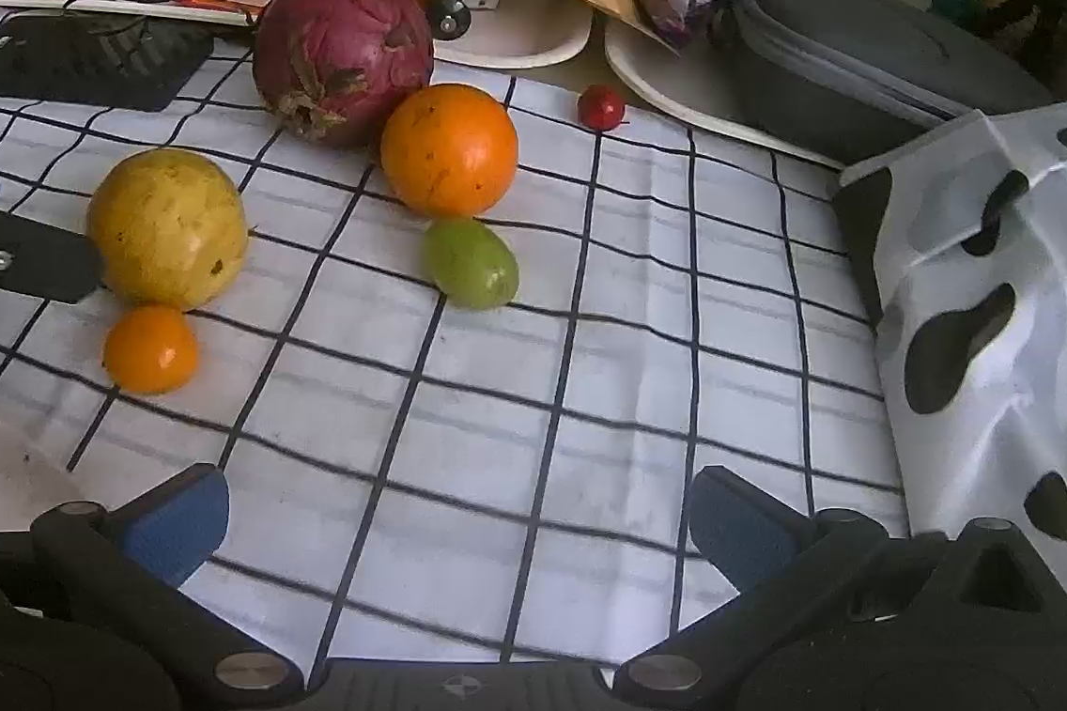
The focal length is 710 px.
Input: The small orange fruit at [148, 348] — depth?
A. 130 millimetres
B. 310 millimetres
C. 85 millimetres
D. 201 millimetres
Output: D.
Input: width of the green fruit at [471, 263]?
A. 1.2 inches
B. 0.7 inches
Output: A.
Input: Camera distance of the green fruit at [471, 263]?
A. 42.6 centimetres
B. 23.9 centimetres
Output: B.
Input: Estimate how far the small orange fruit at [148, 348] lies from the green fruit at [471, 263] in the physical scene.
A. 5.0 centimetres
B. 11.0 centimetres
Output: B.
